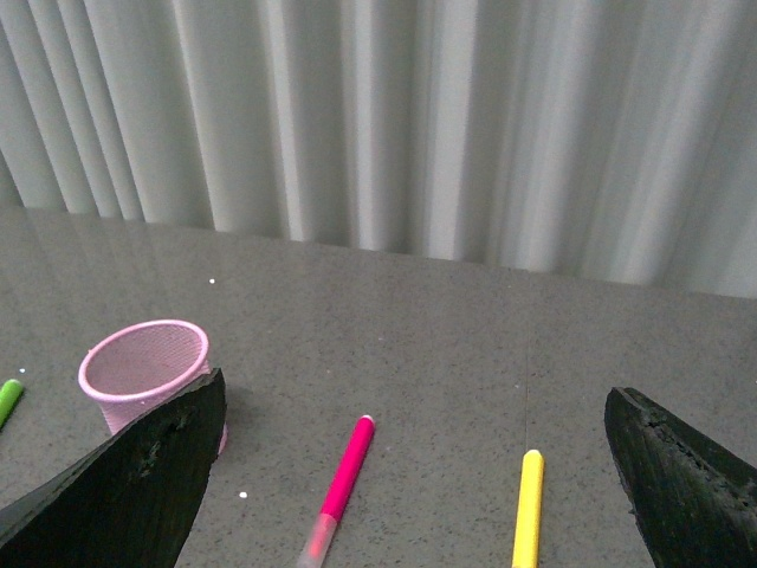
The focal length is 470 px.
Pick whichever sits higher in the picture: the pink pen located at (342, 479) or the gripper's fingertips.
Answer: The gripper's fingertips.
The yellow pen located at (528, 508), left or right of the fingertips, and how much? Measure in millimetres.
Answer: Right by 98 mm.
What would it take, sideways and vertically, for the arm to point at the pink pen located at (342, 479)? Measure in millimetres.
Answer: Left by 36 mm; down by 231 mm.
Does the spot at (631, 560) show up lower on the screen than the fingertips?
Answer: Yes.
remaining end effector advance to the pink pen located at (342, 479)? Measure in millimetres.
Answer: 159 mm.
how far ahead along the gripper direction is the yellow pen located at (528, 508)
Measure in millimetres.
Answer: 135 mm.
